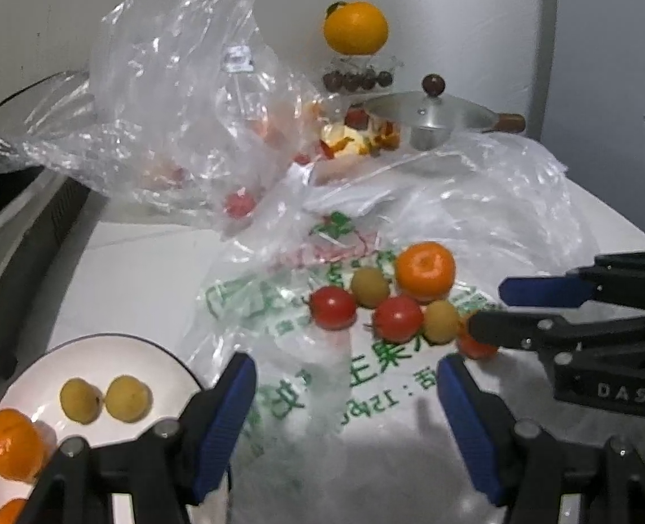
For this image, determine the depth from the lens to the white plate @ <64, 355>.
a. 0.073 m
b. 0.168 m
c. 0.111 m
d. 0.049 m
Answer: b.
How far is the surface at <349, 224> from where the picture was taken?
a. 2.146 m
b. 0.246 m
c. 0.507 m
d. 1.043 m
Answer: b.
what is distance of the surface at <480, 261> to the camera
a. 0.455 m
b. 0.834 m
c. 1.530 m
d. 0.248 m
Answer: d.
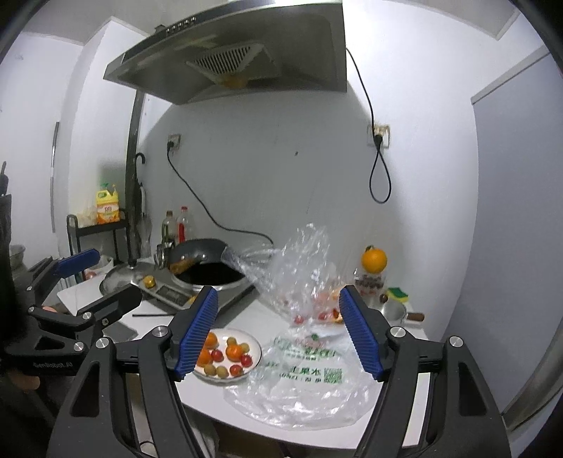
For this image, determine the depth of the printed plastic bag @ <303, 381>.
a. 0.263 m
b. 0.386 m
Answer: b.
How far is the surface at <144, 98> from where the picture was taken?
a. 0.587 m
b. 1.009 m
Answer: b.
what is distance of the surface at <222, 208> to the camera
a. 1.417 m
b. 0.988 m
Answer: b.
